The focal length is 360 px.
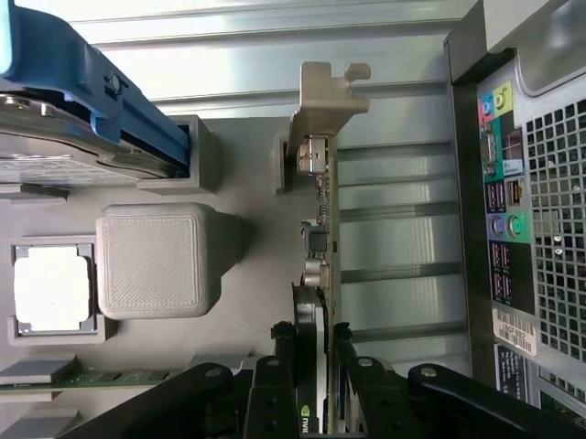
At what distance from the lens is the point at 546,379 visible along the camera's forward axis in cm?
20.7

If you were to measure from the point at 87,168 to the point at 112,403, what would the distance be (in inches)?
6.29

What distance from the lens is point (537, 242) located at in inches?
6.91

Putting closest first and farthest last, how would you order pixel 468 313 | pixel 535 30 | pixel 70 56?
pixel 70 56
pixel 535 30
pixel 468 313

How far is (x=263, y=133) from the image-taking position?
0.748ft

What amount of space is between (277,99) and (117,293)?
178 millimetres

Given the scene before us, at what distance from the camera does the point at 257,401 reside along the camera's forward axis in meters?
0.083

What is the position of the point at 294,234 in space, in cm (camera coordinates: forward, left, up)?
(22.9, -0.1, -0.7)

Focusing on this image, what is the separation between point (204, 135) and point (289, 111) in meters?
0.062

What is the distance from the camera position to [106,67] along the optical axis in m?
0.099

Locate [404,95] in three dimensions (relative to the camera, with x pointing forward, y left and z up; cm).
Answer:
(23.3, -7.3, 8.3)

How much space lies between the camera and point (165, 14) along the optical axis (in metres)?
0.231

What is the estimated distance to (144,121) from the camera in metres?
0.129

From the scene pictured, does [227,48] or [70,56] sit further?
[227,48]

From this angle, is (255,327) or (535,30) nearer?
(535,30)

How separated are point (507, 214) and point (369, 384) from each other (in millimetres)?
150

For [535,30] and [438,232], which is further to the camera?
[438,232]

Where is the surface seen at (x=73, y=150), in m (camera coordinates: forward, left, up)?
(0.115, 0.070, 0.024)

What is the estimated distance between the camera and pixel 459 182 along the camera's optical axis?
8.53 inches

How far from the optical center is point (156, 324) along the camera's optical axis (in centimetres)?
22.6

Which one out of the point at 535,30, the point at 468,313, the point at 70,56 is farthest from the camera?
the point at 468,313

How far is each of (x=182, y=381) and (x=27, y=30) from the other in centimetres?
8.7

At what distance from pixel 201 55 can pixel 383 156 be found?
13.5cm
